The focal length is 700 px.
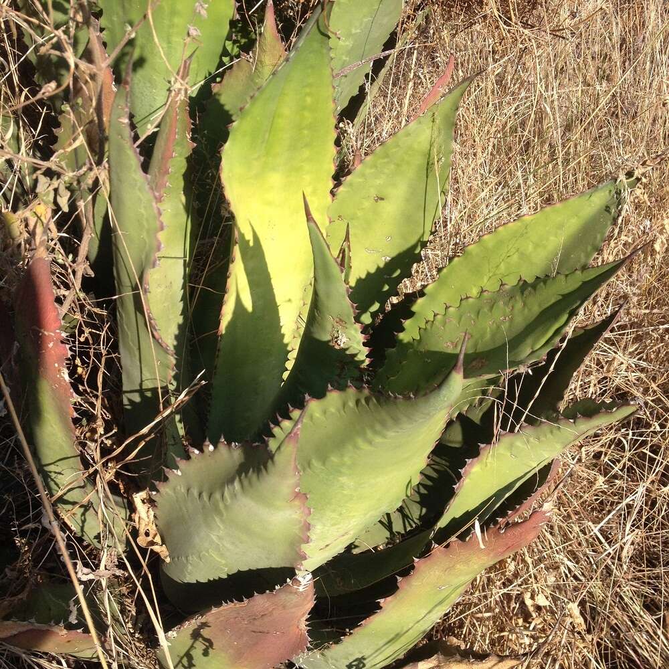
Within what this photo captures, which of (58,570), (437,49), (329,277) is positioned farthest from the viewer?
(437,49)

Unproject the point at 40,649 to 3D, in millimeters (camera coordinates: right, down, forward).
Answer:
(-430, 460, 1024)

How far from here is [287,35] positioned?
6.53ft

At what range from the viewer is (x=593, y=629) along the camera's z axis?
165cm

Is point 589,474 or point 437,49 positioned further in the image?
point 437,49

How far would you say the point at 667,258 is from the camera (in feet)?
7.23

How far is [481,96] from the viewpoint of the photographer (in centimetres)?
245

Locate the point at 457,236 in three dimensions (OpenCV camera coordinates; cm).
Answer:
(35, -28, 201)

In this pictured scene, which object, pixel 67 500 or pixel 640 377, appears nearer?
pixel 67 500

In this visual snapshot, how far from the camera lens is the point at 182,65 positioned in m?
1.01

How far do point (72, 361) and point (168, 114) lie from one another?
69 centimetres

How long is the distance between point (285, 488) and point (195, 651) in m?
0.39

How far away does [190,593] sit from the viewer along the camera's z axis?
43.5 inches

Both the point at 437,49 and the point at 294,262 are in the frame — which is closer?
the point at 294,262

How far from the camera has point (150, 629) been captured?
1.20 m

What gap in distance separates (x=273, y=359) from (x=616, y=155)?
62.2 inches

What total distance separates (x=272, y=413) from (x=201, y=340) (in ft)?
0.79

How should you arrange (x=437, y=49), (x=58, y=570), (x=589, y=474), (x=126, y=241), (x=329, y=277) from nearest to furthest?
(x=329, y=277)
(x=126, y=241)
(x=58, y=570)
(x=589, y=474)
(x=437, y=49)

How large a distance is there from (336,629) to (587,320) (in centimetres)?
120

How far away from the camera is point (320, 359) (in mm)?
1001

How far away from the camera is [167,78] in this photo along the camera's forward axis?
1.27m

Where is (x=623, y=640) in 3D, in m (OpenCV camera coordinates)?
(0.68, 0.72, 1.65)

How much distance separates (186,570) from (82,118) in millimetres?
711
